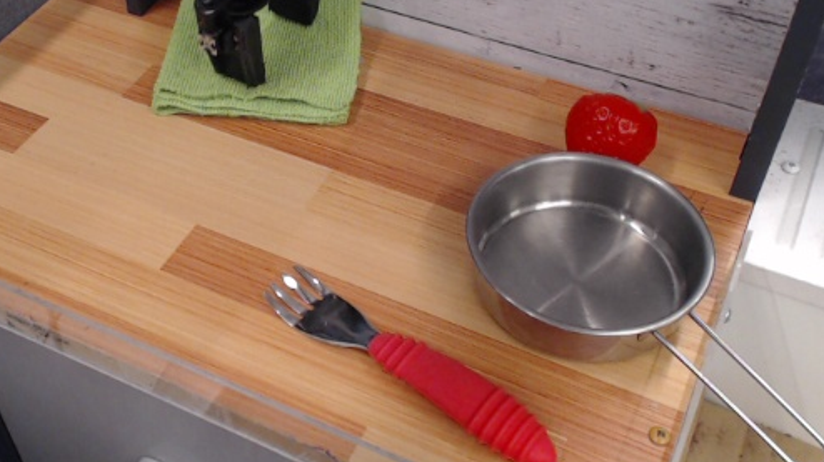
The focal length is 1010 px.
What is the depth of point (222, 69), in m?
0.528
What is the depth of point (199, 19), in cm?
49.2
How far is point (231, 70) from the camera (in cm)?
52.5
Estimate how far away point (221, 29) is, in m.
0.485
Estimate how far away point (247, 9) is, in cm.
49.8
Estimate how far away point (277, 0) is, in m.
0.556
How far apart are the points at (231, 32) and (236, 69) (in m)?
0.038
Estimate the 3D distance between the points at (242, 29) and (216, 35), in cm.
1.3
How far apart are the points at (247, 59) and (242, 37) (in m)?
0.016
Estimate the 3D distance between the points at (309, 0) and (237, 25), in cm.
7.4
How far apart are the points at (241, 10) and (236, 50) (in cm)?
2.0
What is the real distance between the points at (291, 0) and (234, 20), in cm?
7.5
